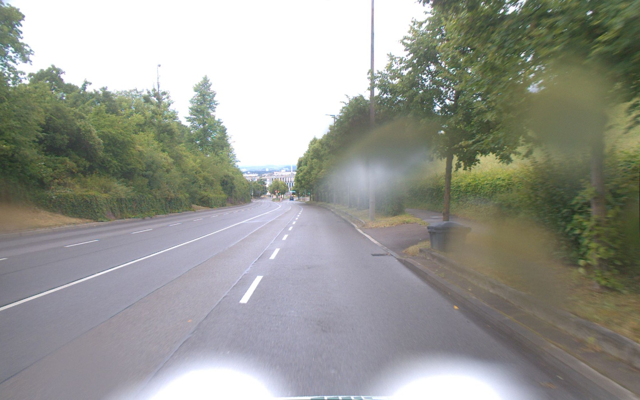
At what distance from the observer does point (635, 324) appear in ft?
17.0

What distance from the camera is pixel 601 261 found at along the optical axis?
6.81 meters

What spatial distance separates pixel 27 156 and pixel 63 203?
12.8ft

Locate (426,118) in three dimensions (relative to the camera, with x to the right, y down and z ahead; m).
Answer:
(2.61, -1.91, 13.85)

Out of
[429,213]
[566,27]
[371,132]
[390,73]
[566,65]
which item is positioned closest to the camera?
[566,27]

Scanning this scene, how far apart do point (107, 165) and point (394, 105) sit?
23.3 meters

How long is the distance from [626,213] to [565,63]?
11.0 ft

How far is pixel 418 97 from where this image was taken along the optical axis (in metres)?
13.9

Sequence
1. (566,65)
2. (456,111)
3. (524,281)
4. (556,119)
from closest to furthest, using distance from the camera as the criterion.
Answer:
1. (566,65)
2. (524,281)
3. (556,119)
4. (456,111)

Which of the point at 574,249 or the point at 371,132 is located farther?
the point at 371,132

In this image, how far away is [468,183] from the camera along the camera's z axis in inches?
1028

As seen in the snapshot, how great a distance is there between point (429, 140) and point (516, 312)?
872cm

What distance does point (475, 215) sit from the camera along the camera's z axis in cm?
2521

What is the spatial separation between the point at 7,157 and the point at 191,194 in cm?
2973

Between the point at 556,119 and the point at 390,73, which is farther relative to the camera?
the point at 390,73

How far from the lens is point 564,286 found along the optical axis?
726cm

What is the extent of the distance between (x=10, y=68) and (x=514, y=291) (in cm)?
2527

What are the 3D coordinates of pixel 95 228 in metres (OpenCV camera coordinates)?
(-10.56, 1.41, 24.72)

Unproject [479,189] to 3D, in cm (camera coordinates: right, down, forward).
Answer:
(689, -32, 2399)

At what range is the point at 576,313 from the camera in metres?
5.73

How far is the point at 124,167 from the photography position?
113 feet

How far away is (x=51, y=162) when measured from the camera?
93.2 ft

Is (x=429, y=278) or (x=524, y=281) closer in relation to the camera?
(x=524, y=281)
